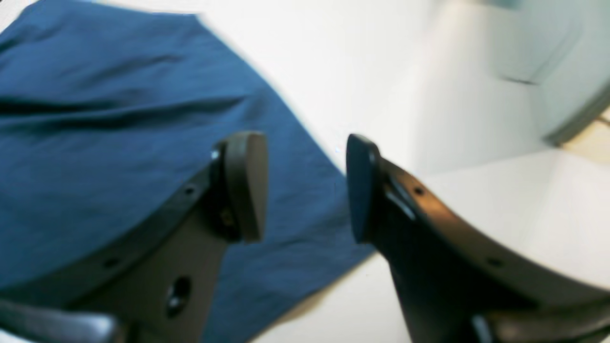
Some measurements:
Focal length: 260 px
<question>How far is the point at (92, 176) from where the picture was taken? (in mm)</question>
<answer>256</answer>
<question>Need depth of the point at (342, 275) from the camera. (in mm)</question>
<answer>224</answer>
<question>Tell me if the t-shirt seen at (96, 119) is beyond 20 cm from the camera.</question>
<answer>yes</answer>
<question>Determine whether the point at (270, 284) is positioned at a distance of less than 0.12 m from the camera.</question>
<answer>no</answer>
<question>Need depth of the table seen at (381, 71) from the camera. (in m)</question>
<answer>0.360</answer>
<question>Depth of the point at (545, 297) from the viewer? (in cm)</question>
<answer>4.4</answer>
